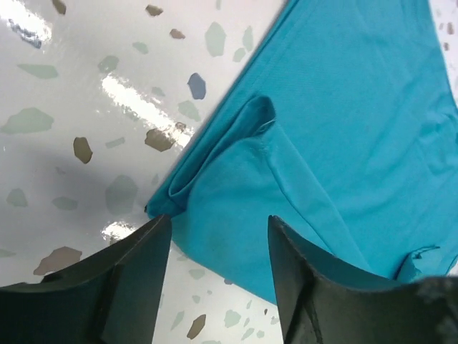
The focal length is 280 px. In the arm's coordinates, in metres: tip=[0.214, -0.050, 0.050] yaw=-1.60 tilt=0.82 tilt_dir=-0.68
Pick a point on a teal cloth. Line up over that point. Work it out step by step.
Teal cloth: at (331, 137)
Going straight down, the gripper lands at: (186, 200)
Error right in the picture ≈ 0.143 m
Error up in the picture ≈ 0.034 m
Picture right, in the arm's axes = (cos(yaw), sin(yaw)) = (cos(-1.60), sin(-1.60)) = (-0.029, -1.000)
Picture up, in the arm's axes = (-sin(yaw), cos(yaw)) = (1.000, -0.029)
Move = error right × picture right + error up × picture up = 0.143 × (-0.029, -1.000) + 0.034 × (1.000, -0.029) = (0.030, -0.144) m
Goal = tip + move = (0.214, -0.050) + (0.030, -0.144) = (0.244, -0.194) m
Distance to move = √(0.030² + (-0.144)²) = 0.147 m
Lined up to begin with (within 0.02 m)? 0.147 ≥ 0.02, so no
